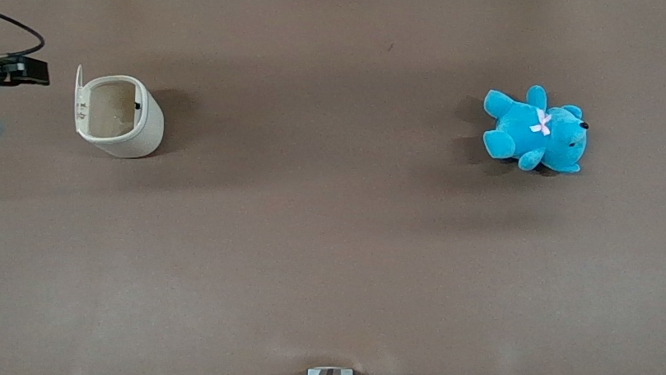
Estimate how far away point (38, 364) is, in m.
0.98
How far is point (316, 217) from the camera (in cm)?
106.6
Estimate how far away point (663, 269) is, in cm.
101.7
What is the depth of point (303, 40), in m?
1.20
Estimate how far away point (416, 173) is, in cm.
109.1
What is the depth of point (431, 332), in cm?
99.1
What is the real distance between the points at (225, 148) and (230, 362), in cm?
40.4
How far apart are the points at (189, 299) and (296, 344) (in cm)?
21.8
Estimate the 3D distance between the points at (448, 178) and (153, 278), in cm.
60.6
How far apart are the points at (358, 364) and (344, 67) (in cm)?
58.8
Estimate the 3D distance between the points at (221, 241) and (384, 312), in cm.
33.6
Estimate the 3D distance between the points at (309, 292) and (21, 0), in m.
0.93
